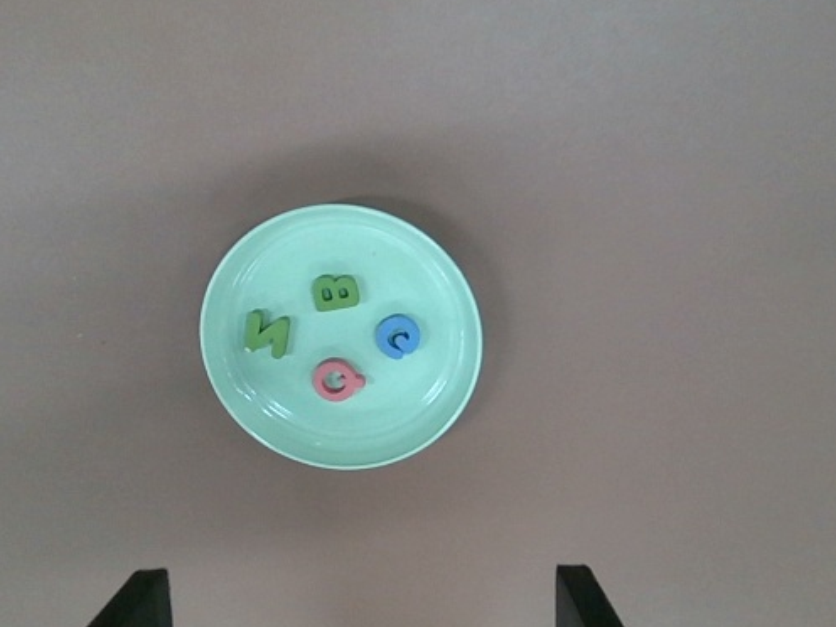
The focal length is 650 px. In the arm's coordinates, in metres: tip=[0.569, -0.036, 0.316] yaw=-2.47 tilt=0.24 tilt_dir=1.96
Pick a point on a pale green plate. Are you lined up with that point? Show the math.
Pale green plate: at (369, 255)
Spot straight below the gripper: (416, 274)
Error right in the picture ≈ -0.032 m
Error up in the picture ≈ 0.013 m
Picture right, in the arm's axes = (cos(yaw), sin(yaw)) = (cos(-2.47), sin(-2.47)) = (-0.783, -0.622)
Picture up, in the arm's axes = (-sin(yaw), cos(yaw)) = (0.622, -0.783)
Move = error right * picture right + error up * picture up = -0.032 * (-0.783, -0.622) + 0.013 * (0.622, -0.783) = (0.033, 0.010) m
New position = tip + move = (0.569, -0.036) + (0.033, 0.010) = (0.602, -0.026) m
Distance to move = sqrt(0.033^2 + 0.010^2) = 0.034 m
Lined up (within 0.02 m)? 0.034 >= 0.02, so no
